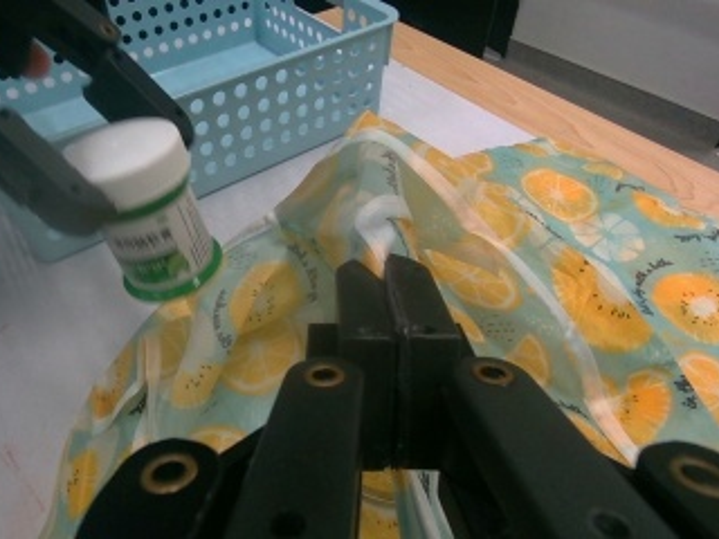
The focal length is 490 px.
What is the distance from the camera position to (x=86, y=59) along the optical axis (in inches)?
7.26

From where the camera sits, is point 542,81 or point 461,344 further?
point 542,81

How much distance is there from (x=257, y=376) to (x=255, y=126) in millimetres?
172

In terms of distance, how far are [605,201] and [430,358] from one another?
0.954 feet

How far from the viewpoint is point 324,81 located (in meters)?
0.338

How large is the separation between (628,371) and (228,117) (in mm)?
265

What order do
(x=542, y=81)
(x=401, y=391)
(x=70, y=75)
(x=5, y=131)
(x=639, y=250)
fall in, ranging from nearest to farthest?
(x=401, y=391)
(x=5, y=131)
(x=639, y=250)
(x=70, y=75)
(x=542, y=81)

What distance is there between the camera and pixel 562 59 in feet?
5.455

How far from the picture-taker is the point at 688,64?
1389 millimetres

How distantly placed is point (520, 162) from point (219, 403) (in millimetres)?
254

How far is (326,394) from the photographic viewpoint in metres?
0.068

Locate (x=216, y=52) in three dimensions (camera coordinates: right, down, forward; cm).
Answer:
(-14.2, -21.6, 47.8)

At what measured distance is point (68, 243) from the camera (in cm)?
29.1

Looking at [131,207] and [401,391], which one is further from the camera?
[131,207]

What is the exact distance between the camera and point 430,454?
0.266 ft

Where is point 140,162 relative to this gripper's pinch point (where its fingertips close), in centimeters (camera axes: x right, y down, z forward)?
(-7.3, -4.3, 3.9)

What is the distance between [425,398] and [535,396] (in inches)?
0.71

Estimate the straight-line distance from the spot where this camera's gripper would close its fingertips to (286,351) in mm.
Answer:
140

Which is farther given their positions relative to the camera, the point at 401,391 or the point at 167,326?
the point at 167,326

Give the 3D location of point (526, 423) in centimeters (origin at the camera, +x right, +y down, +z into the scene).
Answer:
(2.1, 2.0, 6.3)

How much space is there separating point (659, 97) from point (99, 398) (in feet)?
5.606

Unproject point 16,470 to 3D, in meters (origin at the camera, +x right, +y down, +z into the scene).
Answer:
(-0.156, 0.091, 0.211)

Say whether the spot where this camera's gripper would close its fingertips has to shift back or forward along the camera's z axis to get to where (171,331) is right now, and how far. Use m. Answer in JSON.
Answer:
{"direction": "forward", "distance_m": 0.111}

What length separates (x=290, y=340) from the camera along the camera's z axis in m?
0.241

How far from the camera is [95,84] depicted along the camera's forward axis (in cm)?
19.1

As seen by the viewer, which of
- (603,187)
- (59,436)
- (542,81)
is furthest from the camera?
(542,81)

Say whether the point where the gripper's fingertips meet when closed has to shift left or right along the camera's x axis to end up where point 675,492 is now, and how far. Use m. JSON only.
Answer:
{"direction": "right", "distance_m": 0.033}
